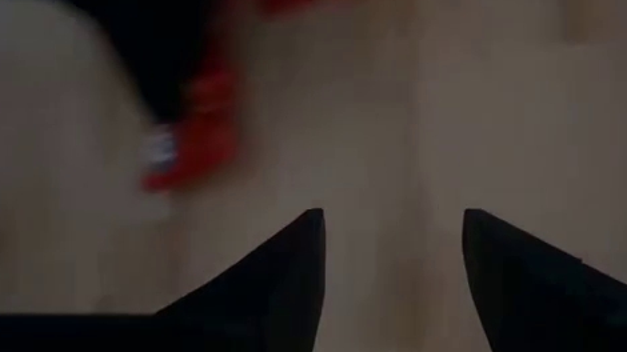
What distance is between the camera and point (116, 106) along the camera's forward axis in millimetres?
284

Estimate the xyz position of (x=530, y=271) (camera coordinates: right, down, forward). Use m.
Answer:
(0.037, 0.016, 0.071)

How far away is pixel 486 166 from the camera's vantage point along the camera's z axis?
0.19m

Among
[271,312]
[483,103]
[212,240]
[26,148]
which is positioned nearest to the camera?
[271,312]

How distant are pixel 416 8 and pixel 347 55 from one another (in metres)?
0.04

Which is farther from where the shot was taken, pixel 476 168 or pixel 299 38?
pixel 299 38

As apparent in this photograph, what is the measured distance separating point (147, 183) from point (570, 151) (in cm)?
22.5

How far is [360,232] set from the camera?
210 millimetres

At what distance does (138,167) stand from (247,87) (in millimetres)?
82

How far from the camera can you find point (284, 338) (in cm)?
7.0

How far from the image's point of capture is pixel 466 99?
0.20 m

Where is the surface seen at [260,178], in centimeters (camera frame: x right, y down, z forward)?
(-2.7, 0.1, 23.6)

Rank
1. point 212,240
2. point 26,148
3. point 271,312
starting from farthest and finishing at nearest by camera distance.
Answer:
point 26,148 → point 212,240 → point 271,312

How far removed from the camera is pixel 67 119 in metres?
0.30

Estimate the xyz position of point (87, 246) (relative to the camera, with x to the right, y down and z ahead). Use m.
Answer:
(-0.132, 0.041, 0.271)

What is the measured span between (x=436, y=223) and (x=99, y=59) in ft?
0.80

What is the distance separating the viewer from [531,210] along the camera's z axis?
0.18 metres

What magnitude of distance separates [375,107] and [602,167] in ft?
0.35

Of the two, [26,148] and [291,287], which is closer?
[291,287]

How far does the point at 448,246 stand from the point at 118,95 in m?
0.22

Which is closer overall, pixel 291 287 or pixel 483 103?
pixel 291 287

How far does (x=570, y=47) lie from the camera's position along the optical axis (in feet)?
0.61

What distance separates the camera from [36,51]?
32.2 cm
